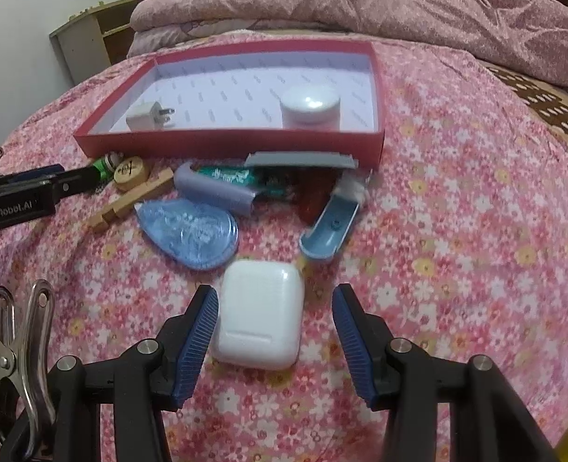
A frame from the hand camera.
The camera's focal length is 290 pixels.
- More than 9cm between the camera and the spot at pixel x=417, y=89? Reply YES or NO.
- YES
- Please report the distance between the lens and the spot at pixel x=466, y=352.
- Its depth is about 11.6cm.
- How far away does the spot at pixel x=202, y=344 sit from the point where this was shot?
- Its depth is about 9.5cm.
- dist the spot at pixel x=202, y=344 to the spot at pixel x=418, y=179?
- It's about 16.6cm.
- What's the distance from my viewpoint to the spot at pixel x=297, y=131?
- Estimated at 17.0cm.
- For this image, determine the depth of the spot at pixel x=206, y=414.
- Depth: 11.8cm.
